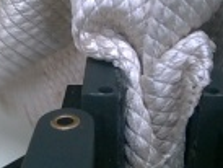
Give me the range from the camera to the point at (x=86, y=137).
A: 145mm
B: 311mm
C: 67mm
C: 67mm

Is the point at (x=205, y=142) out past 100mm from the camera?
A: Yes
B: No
B: No

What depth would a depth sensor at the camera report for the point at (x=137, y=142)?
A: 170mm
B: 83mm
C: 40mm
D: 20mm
B: 83mm

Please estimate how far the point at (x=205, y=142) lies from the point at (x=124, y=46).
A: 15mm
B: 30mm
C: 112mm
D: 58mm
B: 30mm

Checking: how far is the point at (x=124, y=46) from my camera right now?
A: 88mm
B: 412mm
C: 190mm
A: 88mm

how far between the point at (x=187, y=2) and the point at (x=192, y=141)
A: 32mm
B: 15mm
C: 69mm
A: 32mm

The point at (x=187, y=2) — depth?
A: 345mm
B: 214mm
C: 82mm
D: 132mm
C: 82mm

